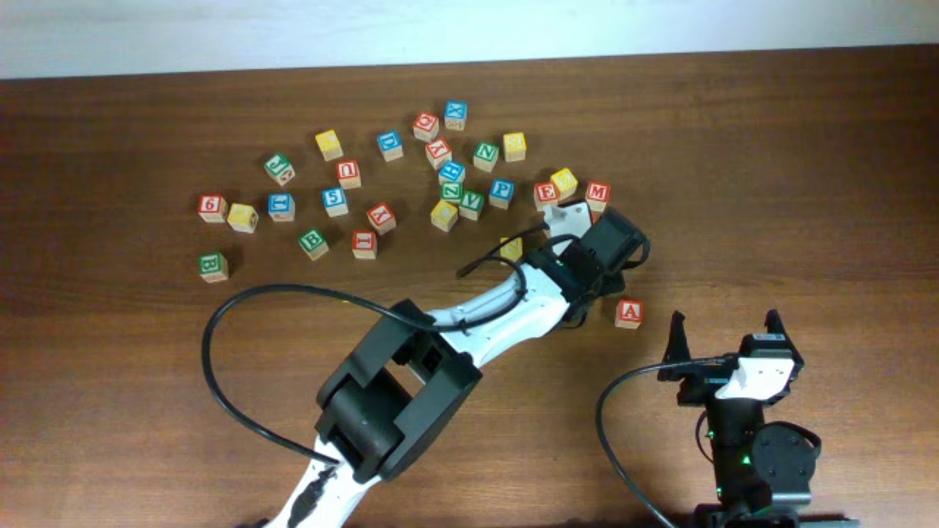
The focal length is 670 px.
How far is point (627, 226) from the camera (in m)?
0.72
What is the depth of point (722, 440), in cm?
70.1
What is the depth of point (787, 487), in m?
0.59
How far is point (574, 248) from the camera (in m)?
0.74
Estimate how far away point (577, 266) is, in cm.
73.8
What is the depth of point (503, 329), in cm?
58.1
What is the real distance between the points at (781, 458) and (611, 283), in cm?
31.0
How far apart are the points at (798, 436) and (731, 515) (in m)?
0.11
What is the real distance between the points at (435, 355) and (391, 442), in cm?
7.6
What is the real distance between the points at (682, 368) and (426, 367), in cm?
30.6
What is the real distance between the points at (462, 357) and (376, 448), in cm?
9.9
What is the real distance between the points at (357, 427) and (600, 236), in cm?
34.2
